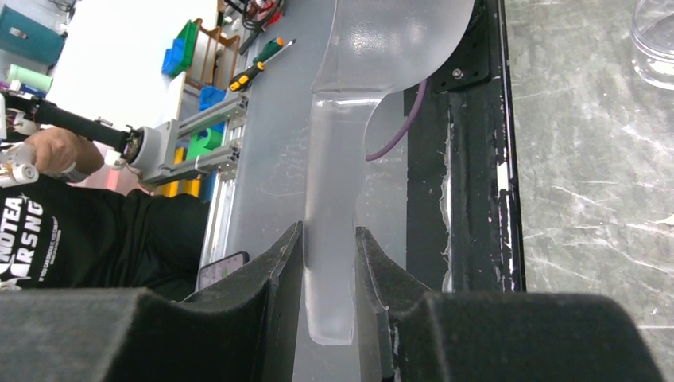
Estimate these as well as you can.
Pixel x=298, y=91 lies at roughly 63.1 centimetres from the camera.
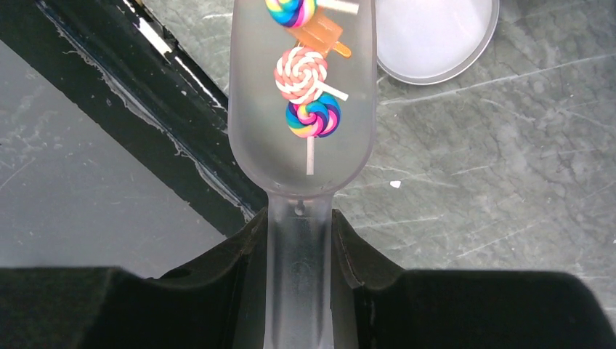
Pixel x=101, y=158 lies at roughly 32.7 centimetres from the camera.
